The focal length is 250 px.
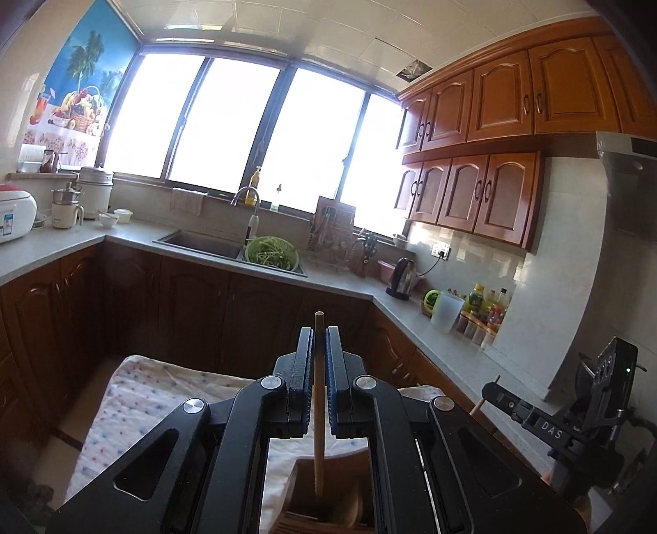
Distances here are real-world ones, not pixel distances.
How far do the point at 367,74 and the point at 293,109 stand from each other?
2.146ft

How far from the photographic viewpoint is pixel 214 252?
1.357 meters

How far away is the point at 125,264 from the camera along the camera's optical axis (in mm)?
981

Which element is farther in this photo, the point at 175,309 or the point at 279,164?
the point at 279,164

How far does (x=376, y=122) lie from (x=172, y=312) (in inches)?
77.66

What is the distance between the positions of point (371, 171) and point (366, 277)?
2.810 ft

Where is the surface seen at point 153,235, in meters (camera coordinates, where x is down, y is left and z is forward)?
(-0.184, 0.880, 1.161)

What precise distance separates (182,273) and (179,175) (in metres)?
0.980

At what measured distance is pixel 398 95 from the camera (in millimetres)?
1622

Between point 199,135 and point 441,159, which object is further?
point 199,135

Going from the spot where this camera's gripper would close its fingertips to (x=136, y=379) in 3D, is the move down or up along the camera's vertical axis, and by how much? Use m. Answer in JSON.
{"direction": "down", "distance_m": 0.174}

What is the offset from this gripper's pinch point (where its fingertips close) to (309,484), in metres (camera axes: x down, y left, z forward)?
(0.191, 0.007, 0.065)

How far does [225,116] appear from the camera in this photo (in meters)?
1.553

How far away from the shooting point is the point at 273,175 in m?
1.723

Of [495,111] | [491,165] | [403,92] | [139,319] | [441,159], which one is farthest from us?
[403,92]

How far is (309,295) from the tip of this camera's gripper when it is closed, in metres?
1.095

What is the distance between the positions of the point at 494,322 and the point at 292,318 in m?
0.988

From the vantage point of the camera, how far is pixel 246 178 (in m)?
1.683

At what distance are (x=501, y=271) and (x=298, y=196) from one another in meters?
1.420

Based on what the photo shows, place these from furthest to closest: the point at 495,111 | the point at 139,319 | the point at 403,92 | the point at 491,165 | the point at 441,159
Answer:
1. the point at 403,92
2. the point at 441,159
3. the point at 139,319
4. the point at 491,165
5. the point at 495,111

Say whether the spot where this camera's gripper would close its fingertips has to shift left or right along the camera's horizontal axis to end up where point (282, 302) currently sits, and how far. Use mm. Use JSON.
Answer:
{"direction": "left", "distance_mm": 159}

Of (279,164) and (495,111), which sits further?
(279,164)

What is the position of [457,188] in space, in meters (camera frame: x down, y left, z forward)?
(-0.435, -0.762, 1.163)

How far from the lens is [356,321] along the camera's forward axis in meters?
1.304

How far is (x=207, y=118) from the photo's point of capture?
5.012ft

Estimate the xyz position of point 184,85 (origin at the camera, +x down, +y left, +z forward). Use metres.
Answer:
(-1.430, 1.020, 1.378)

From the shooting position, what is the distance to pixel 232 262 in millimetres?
1133
